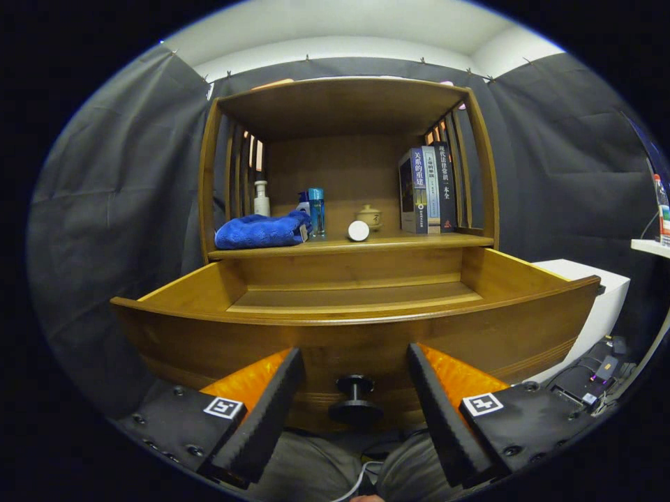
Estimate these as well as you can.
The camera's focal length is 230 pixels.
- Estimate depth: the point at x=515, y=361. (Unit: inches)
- 5.3 inches
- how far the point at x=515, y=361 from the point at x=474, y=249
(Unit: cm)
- 32.5 centimetres
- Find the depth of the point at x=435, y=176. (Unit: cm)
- 50.7 centimetres
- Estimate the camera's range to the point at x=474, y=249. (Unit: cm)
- 40.9 centimetres
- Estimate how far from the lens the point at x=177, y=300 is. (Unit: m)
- 0.271 metres
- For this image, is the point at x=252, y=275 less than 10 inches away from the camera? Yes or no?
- No
